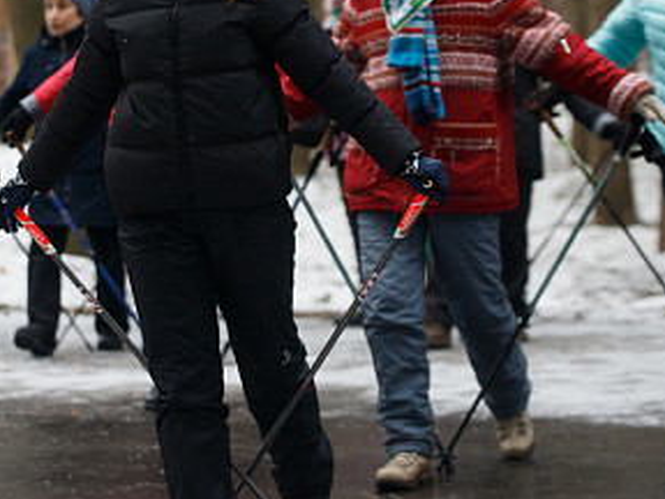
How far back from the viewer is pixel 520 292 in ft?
36.8

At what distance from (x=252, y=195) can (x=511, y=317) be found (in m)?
2.25

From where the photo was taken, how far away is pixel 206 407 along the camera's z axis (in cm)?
527

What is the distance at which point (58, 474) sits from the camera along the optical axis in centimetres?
723

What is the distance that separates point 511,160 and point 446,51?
463mm

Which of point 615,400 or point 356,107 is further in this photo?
point 615,400

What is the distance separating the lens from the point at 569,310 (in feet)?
42.2

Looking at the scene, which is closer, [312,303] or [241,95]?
[241,95]

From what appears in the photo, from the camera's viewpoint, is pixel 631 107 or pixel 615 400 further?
pixel 615 400

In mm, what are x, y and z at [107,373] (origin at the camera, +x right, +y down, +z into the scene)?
(-1140, 626, 10087)

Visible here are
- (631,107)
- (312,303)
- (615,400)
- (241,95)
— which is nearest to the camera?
(241,95)

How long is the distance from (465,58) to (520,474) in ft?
5.00

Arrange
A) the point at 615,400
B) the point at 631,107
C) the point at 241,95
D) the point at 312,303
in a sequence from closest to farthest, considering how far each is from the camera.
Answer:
1. the point at 241,95
2. the point at 631,107
3. the point at 615,400
4. the point at 312,303

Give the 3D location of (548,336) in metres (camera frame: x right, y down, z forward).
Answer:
(1.23, 0.49, 11.57)

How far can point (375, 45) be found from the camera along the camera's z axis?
7071mm

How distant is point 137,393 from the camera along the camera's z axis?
9329mm

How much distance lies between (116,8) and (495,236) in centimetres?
229

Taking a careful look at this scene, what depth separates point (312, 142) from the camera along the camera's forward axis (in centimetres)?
964

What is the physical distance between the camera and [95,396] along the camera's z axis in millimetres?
9270

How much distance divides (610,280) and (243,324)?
9.31 m

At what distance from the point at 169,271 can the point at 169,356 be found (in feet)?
0.74

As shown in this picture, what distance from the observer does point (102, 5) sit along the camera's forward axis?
17.5 ft

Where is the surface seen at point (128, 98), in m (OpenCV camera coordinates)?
(-0.55, -0.40, 5.30)
